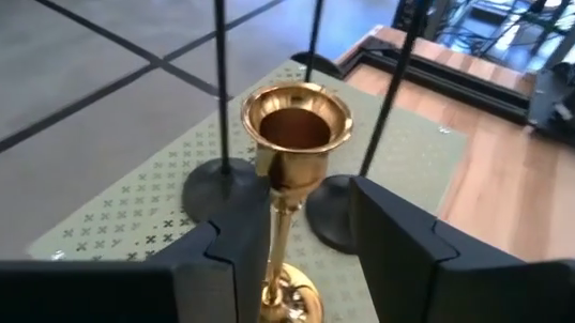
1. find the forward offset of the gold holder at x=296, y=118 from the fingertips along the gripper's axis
0.2 inches
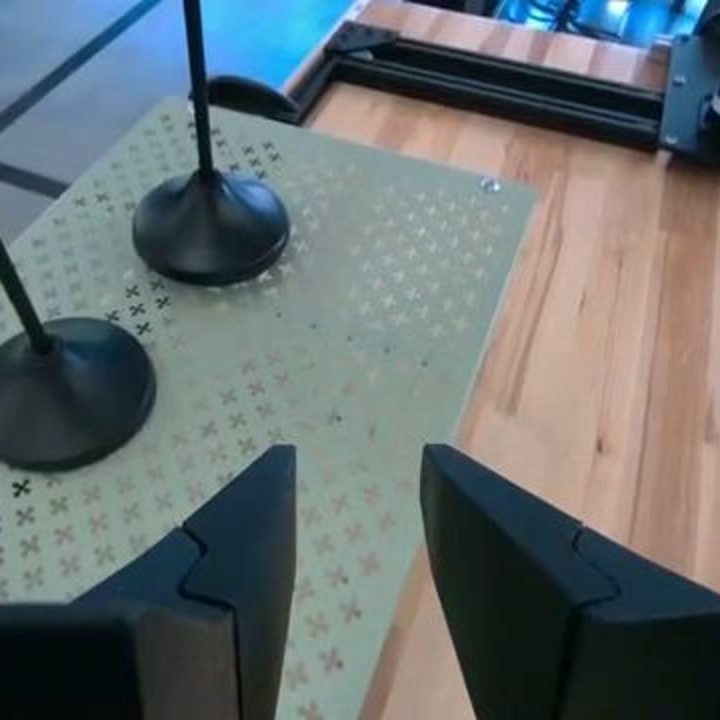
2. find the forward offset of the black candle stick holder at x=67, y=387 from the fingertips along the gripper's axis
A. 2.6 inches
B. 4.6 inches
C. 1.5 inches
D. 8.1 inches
B.
